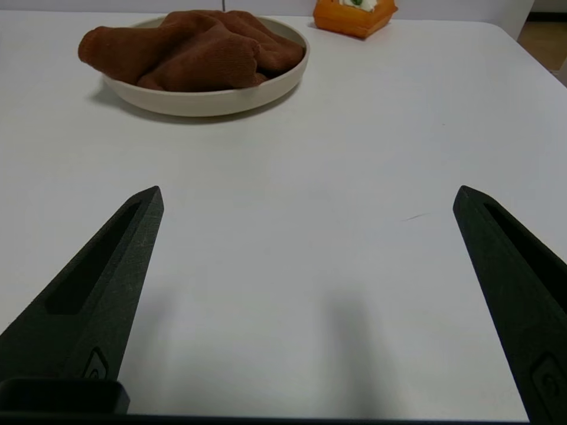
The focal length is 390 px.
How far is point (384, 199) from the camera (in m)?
0.27
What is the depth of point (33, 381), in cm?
6.1
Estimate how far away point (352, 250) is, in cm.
23.5
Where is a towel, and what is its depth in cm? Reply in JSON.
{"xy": [212, 51], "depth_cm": 30.3}
